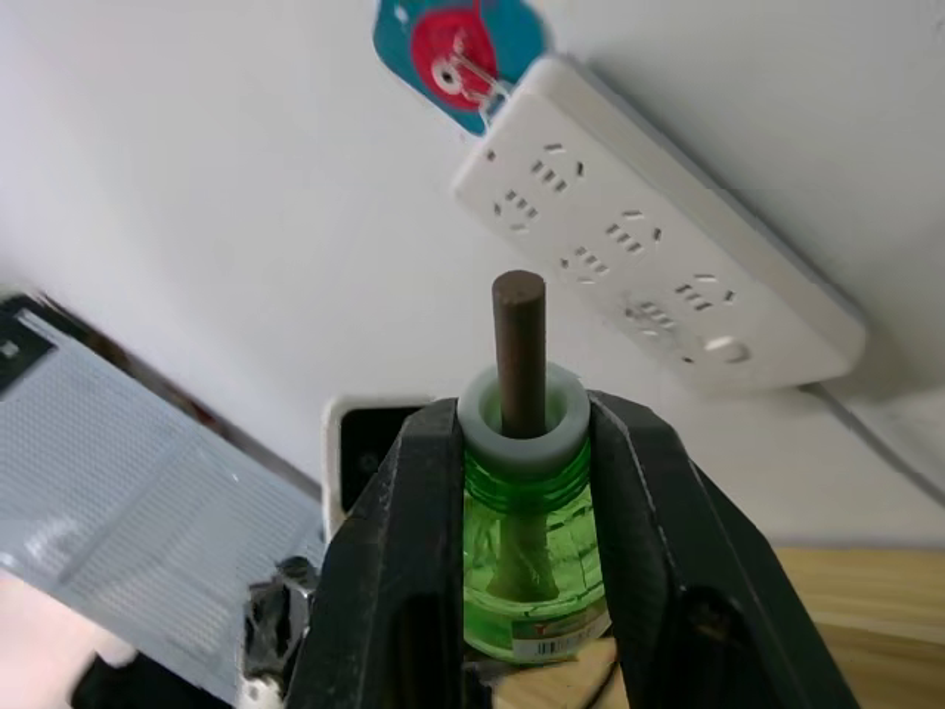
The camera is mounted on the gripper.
- white collar position in the image: 520,454
- length estimate for the brown wick (millimeters): 25
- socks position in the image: Not in the image
